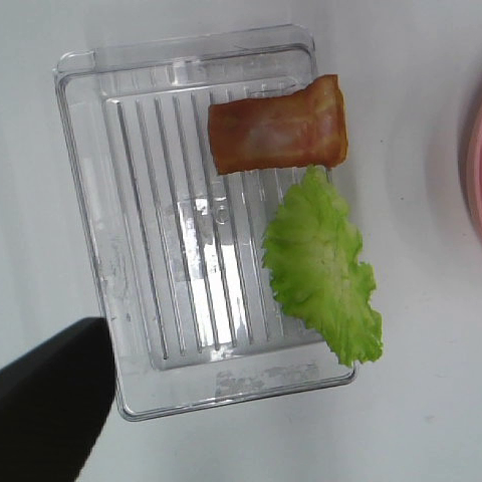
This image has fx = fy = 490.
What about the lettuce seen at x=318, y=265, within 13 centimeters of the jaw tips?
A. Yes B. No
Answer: B. No
